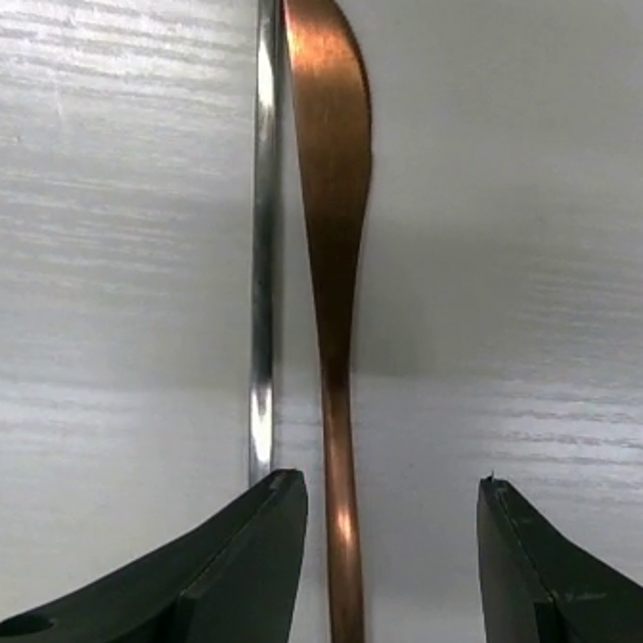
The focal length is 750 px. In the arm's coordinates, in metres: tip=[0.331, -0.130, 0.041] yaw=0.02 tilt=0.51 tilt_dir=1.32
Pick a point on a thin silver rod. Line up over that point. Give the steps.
Thin silver rod: pixel (268, 180)
Going straight down, the gripper lands at: (371, 429)
Gap right in the picture ≈ -0.020 m
Gap up in the picture ≈ 0.056 m
Picture right, in the arm's axes = (cos(yaw), sin(yaw)) = (cos(0.02), sin(0.02)) = (1.000, 0.020)
Picture up, in the arm's axes = (-sin(yaw), cos(yaw)) = (-0.020, 1.000)
Move = gap right × picture right + gap up × picture up = -0.020 × (1.000, 0.020) + 0.056 × (-0.020, 1.000) = (-0.021, 0.056) m
Target = tip + move = (0.331, -0.130) + (-0.021, 0.056) = (0.310, -0.074) m
Length of the move = √((-0.021)² + 0.056²) = 0.060 m
Lined up to begin with (within 0.02 m)? 0.060 ≥ 0.02, so no
